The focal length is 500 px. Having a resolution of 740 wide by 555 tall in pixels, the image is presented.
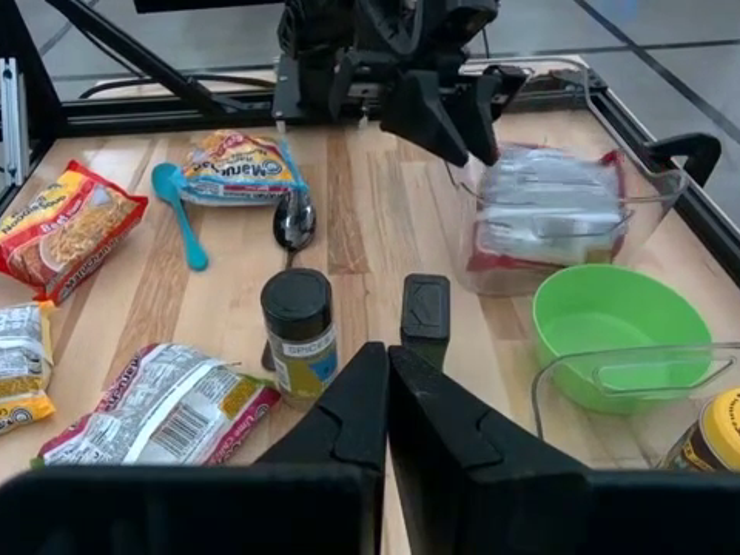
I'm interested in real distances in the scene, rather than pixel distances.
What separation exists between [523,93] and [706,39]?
10.988ft

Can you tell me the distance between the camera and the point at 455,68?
426 mm

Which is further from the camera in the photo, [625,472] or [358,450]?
[358,450]

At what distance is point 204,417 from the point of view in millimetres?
319

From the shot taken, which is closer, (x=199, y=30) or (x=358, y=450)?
(x=358, y=450)

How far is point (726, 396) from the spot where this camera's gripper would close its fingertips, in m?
0.219

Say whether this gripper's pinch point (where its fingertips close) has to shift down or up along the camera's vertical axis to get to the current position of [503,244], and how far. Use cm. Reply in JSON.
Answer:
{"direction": "up", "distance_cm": 4.7}

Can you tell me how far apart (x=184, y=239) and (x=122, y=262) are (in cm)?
6.3

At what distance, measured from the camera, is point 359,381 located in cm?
8.3

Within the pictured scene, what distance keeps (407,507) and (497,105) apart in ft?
1.550

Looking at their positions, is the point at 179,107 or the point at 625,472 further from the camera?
the point at 179,107

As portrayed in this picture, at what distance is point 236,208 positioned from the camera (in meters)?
0.540

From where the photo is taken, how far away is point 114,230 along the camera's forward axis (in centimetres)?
47.0

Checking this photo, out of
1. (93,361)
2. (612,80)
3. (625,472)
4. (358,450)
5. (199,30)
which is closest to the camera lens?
(625,472)

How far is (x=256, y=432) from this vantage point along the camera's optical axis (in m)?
0.352

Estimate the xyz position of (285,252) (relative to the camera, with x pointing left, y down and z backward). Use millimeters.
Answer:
(83, -25, -490)

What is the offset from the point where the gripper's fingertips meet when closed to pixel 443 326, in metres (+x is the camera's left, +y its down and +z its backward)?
(-0.041, 0.011, -0.208)

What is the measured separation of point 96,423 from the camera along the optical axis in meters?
0.316

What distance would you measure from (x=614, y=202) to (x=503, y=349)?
5.44 inches

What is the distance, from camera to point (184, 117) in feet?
2.149

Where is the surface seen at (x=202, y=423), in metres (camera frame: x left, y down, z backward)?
(0.108, 0.094, -0.316)

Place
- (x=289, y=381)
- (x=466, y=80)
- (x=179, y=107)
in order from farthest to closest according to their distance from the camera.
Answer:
(x=179, y=107)
(x=466, y=80)
(x=289, y=381)

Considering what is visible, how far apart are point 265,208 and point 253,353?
0.194 meters

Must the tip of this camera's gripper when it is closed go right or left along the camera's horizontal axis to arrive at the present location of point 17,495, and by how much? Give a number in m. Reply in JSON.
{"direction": "left", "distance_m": 0.029}

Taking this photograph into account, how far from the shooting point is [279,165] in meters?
0.526

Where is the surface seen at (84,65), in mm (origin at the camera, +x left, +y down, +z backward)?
(1715, -1272, -2900)

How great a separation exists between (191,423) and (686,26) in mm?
4092
